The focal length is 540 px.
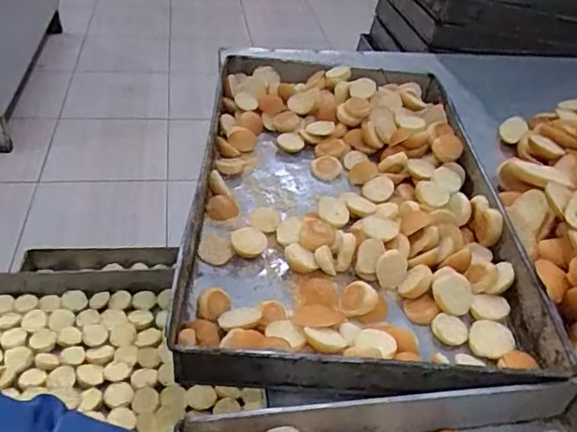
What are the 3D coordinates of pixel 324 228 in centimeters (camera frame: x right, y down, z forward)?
(4.3, 1.5, 64.7)

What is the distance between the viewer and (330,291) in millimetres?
591

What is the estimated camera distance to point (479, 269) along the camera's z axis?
0.61 metres

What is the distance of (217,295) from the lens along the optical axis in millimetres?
562

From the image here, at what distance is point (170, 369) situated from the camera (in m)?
0.82

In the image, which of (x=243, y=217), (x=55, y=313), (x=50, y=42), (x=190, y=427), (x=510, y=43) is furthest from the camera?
(x=50, y=42)

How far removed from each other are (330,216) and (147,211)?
3.763 ft

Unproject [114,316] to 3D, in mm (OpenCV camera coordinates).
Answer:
(-292, 169, 899)

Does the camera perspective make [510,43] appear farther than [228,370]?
Yes

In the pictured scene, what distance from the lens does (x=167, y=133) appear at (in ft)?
6.05

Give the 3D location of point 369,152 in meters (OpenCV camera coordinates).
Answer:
(0.119, -0.093, 0.805)

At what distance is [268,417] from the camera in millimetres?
430

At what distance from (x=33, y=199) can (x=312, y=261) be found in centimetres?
132.7

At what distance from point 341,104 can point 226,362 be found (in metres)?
0.49

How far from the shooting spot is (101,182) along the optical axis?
5.532 feet

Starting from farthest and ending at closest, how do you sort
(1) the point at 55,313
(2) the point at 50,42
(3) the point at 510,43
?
(2) the point at 50,42
(3) the point at 510,43
(1) the point at 55,313

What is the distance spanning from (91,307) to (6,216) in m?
0.86

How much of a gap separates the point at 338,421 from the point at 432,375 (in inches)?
3.82

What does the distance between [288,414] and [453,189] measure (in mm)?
402

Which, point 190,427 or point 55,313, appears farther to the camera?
point 55,313

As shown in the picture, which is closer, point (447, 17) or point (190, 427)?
point (190, 427)

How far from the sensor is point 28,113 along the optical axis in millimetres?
1998

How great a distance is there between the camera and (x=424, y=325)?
58.1cm
